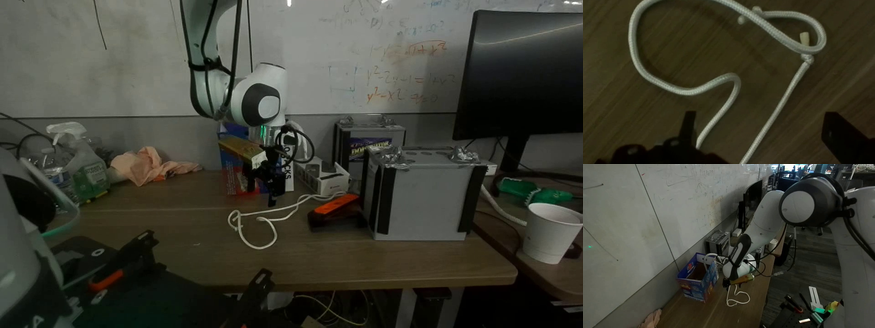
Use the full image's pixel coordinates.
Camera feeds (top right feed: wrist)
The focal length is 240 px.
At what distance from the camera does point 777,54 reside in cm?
22.4

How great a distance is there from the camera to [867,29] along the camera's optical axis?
9.19 inches

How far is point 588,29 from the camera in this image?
0.638 ft

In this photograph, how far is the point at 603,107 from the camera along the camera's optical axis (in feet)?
0.688

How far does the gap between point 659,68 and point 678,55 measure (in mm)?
22

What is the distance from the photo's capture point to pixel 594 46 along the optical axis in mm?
198

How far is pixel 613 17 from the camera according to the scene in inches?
7.69

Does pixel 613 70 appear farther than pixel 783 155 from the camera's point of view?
No

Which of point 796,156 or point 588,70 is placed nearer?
point 588,70

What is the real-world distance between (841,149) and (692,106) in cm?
13.1

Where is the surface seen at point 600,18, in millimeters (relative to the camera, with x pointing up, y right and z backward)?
(53, -108, -194)

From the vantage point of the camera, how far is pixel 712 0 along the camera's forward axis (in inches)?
8.07

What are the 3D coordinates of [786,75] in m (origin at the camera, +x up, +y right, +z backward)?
(0.007, 0.055, -0.230)

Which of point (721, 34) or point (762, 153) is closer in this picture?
point (721, 34)

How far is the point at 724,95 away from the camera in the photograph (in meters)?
0.225

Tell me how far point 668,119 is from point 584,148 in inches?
3.30

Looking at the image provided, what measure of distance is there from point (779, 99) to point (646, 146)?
0.453 feet

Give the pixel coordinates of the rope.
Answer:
[737, 82]
